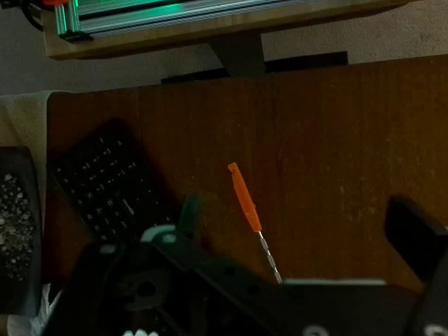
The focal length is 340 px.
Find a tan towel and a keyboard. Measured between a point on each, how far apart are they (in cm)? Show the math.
Tan towel: at (2, 120), depth ≈ 53.5 cm
Keyboard: at (110, 181), depth ≈ 50.3 cm
Difference across the image ≈ 20.2 cm
Depth difference = 53.5 − 50.3 = 3.2 cm
Distance = √(difference across the image² + depth difference²) = √(20.2² + 3.2²) = 20.5 cm
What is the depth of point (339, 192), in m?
0.474
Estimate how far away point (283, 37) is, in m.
1.205
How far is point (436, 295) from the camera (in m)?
0.082
